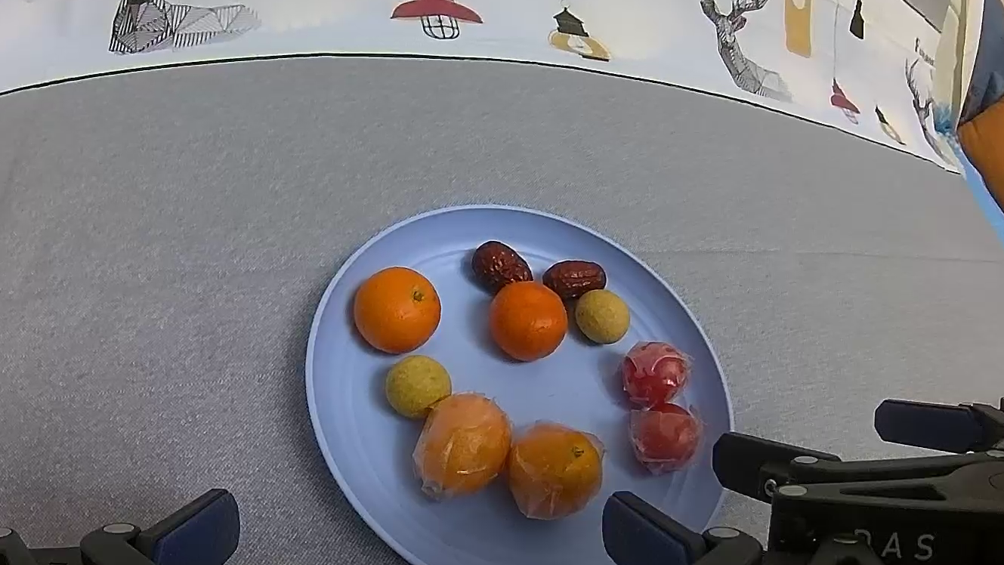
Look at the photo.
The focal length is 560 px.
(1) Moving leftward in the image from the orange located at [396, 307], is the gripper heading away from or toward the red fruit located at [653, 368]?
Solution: away from
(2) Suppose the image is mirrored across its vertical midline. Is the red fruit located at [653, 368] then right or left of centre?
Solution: left
